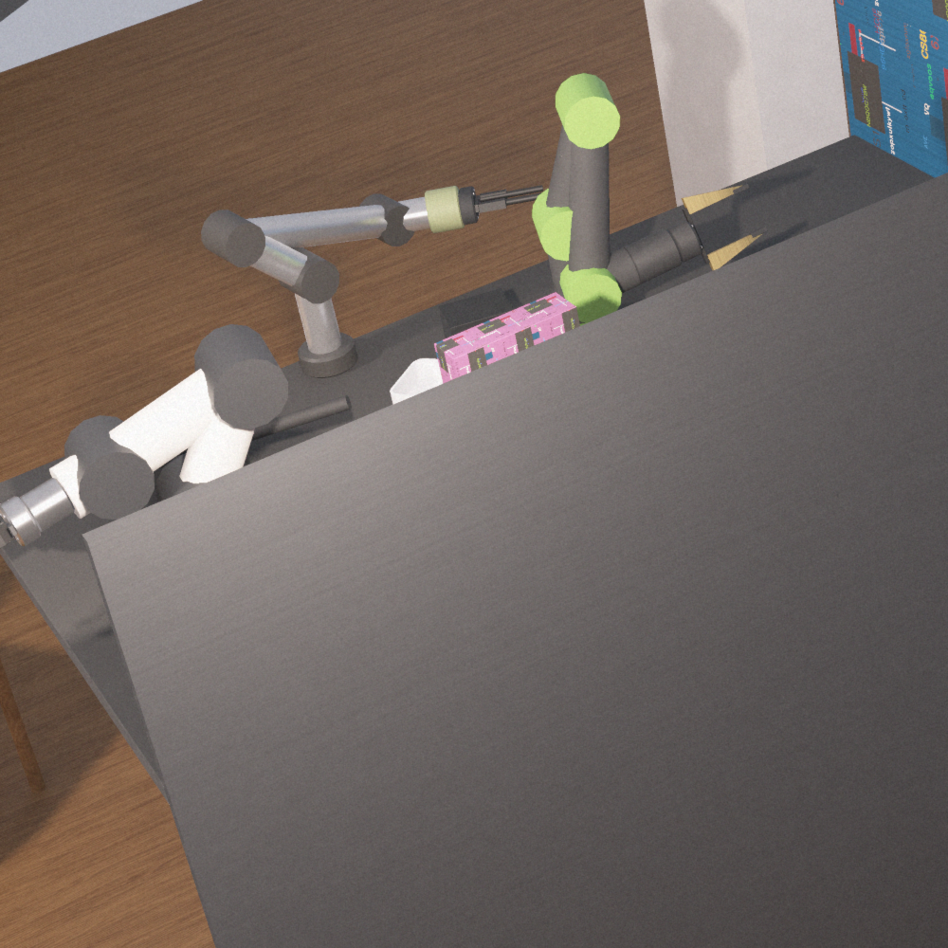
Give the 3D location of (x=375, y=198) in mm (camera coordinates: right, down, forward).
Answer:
(-161, -451, 4153)

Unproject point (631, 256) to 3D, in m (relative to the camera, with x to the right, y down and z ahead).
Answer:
(0.238, -0.328, 3.820)

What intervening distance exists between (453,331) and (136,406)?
2.234 meters

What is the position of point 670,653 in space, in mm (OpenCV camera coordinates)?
(260, 237, 3353)

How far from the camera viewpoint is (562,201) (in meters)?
3.789

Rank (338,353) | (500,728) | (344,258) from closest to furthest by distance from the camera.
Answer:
(500,728)
(338,353)
(344,258)

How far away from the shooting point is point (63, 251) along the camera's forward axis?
674.0 centimetres

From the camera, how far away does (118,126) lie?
738.6 centimetres

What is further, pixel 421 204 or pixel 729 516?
pixel 421 204

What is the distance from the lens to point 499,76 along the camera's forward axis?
7.179 meters

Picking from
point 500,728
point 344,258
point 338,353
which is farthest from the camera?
point 344,258

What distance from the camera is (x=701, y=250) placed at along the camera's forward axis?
12.620ft

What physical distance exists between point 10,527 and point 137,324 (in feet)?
9.710

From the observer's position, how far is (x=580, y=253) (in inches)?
149.42

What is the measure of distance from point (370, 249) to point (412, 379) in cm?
256.4

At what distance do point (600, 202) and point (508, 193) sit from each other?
0.427 metres

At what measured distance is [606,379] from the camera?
3.119m

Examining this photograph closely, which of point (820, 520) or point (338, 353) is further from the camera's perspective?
point (338, 353)

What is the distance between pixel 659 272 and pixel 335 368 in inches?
20.93

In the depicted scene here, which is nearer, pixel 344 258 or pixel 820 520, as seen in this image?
pixel 820 520

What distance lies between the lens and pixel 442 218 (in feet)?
13.514

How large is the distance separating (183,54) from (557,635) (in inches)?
191.15

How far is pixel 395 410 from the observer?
300.6 cm
